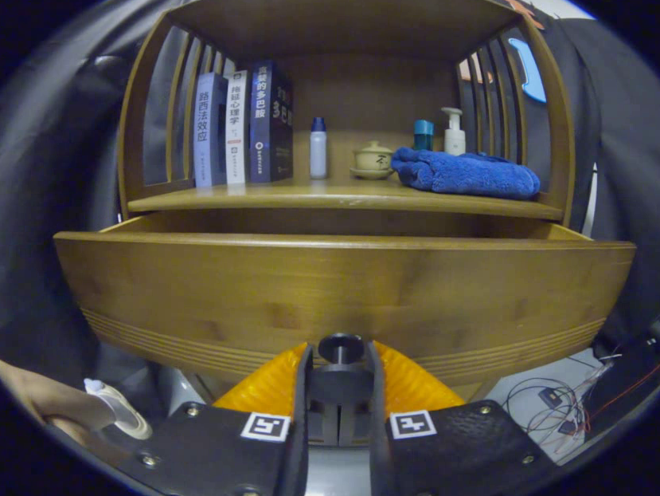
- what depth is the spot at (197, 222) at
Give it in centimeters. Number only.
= 34.7
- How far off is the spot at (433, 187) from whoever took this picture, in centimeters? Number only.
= 27.8
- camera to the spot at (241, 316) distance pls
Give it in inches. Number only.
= 5.9
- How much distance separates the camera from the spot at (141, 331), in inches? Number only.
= 6.4
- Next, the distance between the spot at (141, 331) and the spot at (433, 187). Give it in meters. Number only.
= 0.339
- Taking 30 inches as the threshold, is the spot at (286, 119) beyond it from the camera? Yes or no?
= no
